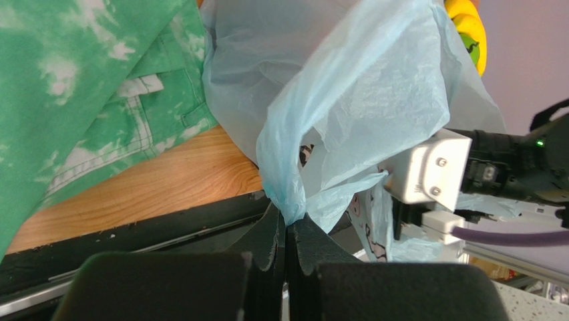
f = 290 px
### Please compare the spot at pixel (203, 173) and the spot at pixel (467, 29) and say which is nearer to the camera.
spot at pixel (203, 173)

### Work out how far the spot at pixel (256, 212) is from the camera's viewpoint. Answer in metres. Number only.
0.372

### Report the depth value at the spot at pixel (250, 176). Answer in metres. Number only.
0.355

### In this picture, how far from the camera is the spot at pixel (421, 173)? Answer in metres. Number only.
0.184

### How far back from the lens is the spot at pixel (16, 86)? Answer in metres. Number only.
0.189

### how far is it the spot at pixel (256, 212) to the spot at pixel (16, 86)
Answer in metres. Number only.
0.256

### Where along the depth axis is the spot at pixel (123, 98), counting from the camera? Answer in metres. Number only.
0.232

